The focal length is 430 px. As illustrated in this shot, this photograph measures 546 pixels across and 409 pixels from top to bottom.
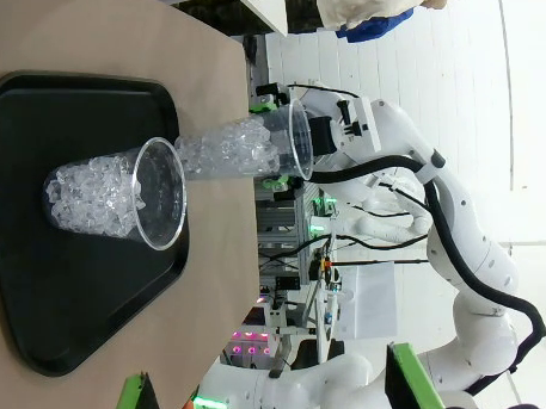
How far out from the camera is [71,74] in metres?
0.359

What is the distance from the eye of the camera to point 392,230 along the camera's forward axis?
2465mm

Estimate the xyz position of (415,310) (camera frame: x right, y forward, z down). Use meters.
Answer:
(1.284, 3.647, 0.939)

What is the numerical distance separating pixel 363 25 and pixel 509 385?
2.872 m

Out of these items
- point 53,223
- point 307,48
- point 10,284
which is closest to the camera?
point 10,284

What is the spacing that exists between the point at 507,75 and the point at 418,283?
1976 millimetres

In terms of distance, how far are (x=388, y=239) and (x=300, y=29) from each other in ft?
4.244

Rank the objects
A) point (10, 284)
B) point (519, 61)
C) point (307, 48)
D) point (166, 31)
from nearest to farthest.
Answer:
point (10, 284)
point (166, 31)
point (519, 61)
point (307, 48)

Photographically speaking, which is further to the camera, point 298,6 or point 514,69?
point 514,69

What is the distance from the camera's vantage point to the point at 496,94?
3.244 m

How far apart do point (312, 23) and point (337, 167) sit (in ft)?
5.680

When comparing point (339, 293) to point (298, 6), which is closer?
point (298, 6)

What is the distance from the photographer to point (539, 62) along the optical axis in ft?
10.034

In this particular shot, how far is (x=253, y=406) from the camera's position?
858 mm

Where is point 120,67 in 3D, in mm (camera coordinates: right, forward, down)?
(-175, 461, -161)

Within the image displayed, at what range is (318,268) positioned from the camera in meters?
2.756

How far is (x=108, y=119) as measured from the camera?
44.3 cm

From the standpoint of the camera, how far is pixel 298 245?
258.2 cm

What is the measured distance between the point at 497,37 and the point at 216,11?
2.442 metres

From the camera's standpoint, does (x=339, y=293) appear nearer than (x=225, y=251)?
No

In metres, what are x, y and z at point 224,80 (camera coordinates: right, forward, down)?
(-0.092, 0.796, -0.238)

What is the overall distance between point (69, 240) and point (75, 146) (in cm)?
9.3

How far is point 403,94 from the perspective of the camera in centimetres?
351.6
